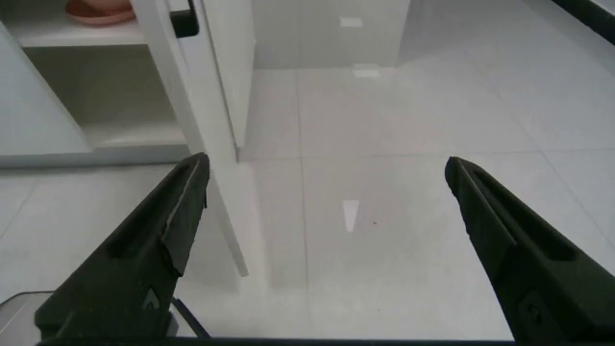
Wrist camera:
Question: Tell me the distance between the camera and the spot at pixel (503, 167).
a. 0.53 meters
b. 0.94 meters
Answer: b.

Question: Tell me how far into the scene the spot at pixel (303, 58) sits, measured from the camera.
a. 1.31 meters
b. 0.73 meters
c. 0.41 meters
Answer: a.

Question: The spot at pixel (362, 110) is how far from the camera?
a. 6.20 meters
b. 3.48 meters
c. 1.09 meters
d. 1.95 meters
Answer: c.

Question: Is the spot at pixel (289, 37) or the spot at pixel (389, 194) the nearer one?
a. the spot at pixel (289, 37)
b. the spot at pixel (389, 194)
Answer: b.

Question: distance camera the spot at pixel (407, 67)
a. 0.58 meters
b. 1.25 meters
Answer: b.

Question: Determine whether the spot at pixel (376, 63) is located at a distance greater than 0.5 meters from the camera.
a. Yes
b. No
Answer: a.

